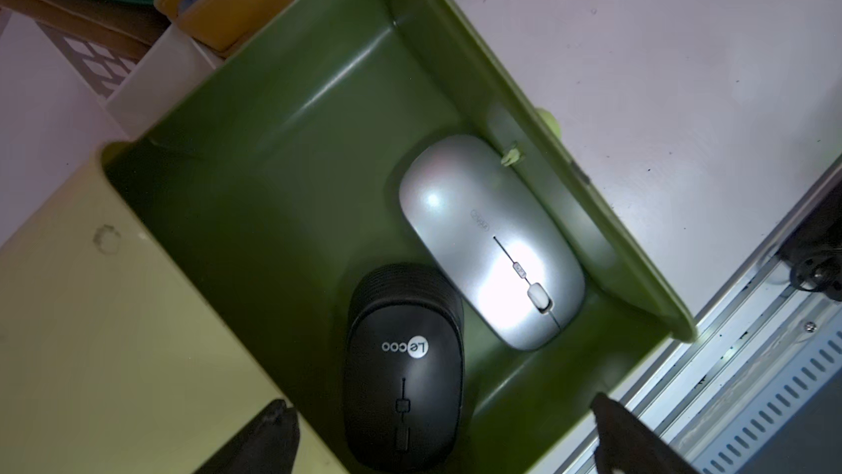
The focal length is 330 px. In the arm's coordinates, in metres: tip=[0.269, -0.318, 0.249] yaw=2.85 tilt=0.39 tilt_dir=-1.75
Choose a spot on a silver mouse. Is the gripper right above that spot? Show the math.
Silver mouse: at (494, 240)
Where the gripper would land: (446, 336)
Gap right in the image ≈ 0.022 m
Gap up in the image ≈ 0.041 m
Image right, in the arm's axes = (cos(yaw), sin(yaw)) = (cos(2.85), sin(2.85)) = (-0.958, 0.287)
Image up, in the arm's axes = (-sin(yaw), cos(yaw)) = (-0.287, -0.958)
Move = gap right * image right + gap up * image up = 0.022 * (-0.958, 0.287) + 0.041 * (-0.287, -0.958) = (-0.033, -0.033) m
New position = tip + move = (0.269, -0.318) + (-0.033, -0.033) = (0.236, -0.351) m
Distance to move = sqrt((-0.033)^2 + (-0.033)^2) = 0.047 m
Lined up (within 0.02 m)? 0.047 >= 0.02, so no
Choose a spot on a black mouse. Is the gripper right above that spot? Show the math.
Black mouse: at (404, 340)
Where the gripper would land: (446, 336)
Gap right in the image ≈ -0.020 m
Gap up in the image ≈ -0.001 m
Image right, in the arm's axes = (cos(yaw), sin(yaw)) = (cos(2.85), sin(2.85)) = (-0.958, 0.287)
Image up, in the arm's axes = (-sin(yaw), cos(yaw)) = (-0.287, -0.958)
Move = gap right * image right + gap up * image up = -0.020 * (-0.958, 0.287) + (-0.001) * (-0.287, -0.958) = (0.019, -0.005) m
New position = tip + move = (0.269, -0.318) + (0.019, -0.005) = (0.288, -0.323) m
Distance to move = sqrt(0.019^2 + (-0.005)^2) = 0.01965 m
Lined up (within 0.02 m)? 0.01965 < 0.02, so yes
